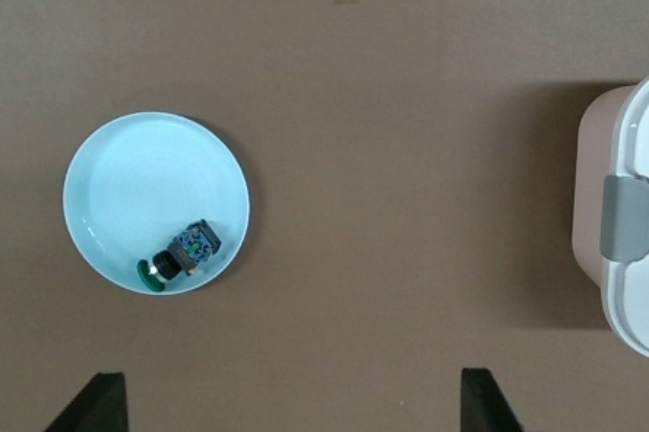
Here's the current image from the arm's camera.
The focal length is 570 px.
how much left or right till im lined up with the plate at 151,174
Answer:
It comes to 17.4 cm left.
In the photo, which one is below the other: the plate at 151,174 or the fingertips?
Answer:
In the photo, the fingertips are below the plate at 151,174.
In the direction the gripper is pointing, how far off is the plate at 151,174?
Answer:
Around 41.0 cm forward.
